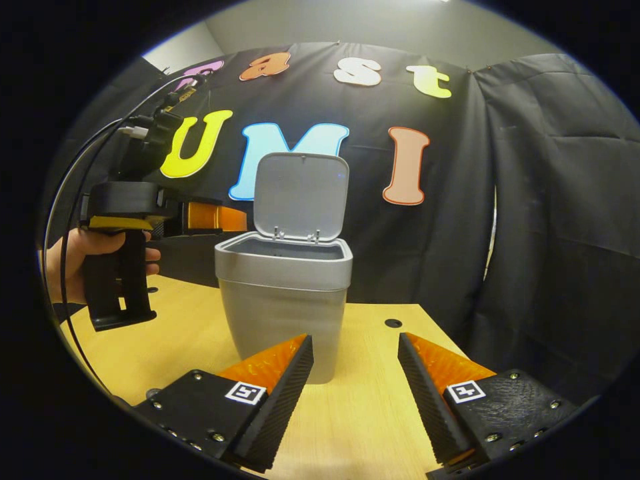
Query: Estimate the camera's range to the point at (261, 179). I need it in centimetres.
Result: 40.4 cm
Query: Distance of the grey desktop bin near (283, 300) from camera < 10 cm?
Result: no
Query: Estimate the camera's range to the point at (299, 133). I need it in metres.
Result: 0.586 m
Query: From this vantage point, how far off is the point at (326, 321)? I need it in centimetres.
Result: 28.6 cm
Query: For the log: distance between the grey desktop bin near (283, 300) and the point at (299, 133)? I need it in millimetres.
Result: 558 mm
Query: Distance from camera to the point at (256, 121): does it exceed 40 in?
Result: no
